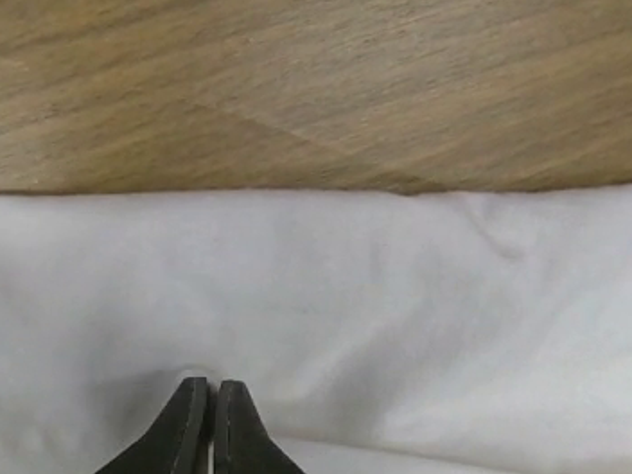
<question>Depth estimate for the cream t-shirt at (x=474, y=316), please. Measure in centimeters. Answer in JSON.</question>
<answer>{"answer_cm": 16.5}</answer>
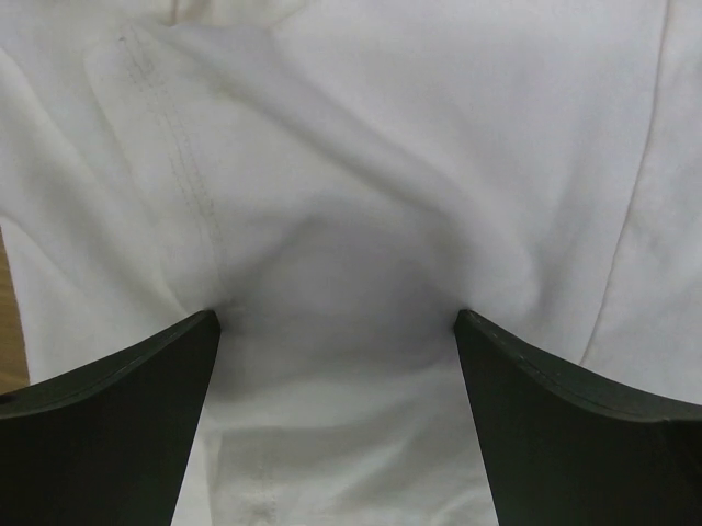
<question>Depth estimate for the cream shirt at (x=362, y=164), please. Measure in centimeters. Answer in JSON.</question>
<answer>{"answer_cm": 13.1}</answer>
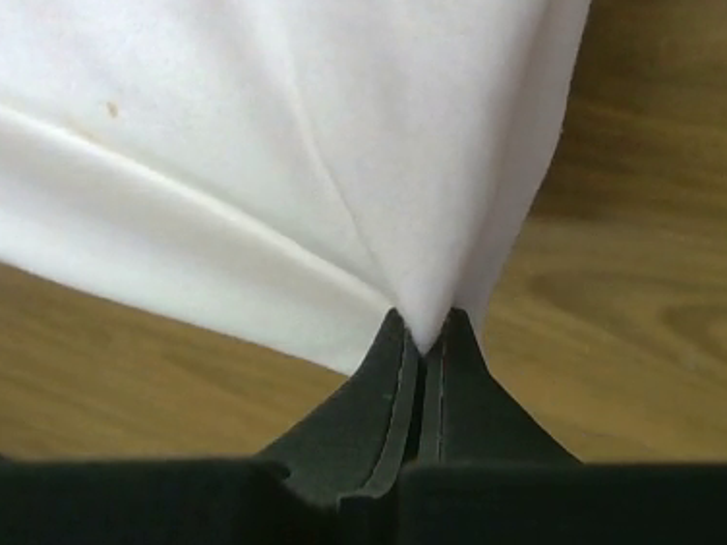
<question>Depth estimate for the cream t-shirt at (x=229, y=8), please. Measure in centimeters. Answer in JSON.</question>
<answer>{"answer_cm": 17.2}</answer>
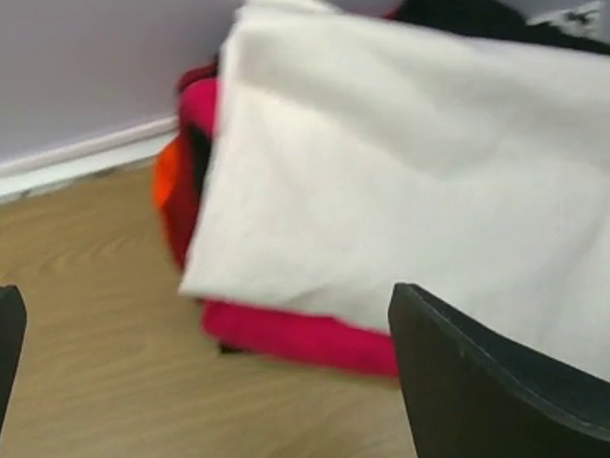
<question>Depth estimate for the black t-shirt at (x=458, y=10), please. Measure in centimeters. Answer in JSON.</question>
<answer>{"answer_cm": 44.3}</answer>
